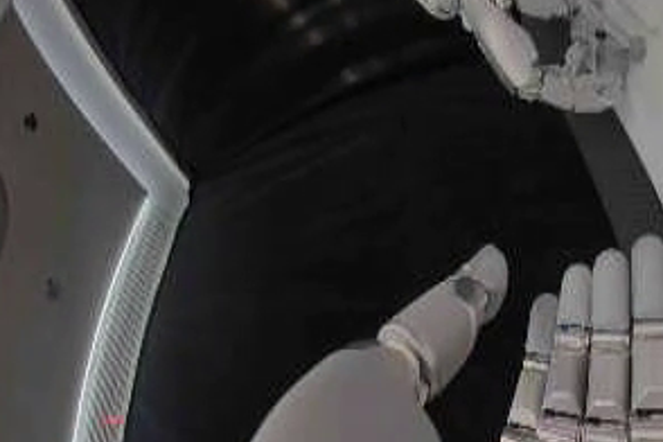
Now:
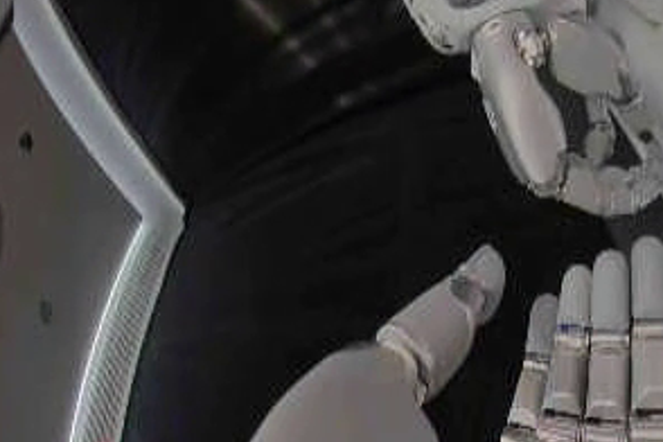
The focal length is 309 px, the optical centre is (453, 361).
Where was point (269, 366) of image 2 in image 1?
[276, 339]
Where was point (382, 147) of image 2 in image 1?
[388, 125]
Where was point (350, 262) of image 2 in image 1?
[356, 239]
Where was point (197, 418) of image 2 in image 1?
[204, 390]
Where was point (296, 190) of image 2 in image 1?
[302, 166]
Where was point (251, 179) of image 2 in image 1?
[257, 154]
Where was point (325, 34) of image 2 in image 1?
[333, 12]
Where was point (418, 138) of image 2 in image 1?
[424, 117]
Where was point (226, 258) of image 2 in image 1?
[233, 233]
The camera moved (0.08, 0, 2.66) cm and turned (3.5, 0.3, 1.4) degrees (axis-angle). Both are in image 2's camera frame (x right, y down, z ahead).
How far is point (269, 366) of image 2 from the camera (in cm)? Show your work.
Same point in image 1: (276, 339)
Lens distortion: too large to triangulate
Depth by eye: about 77.8 cm
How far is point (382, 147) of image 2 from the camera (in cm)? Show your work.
Same point in image 1: (388, 125)
Lens distortion: too large to triangulate
Depth by eye: about 105.2 cm
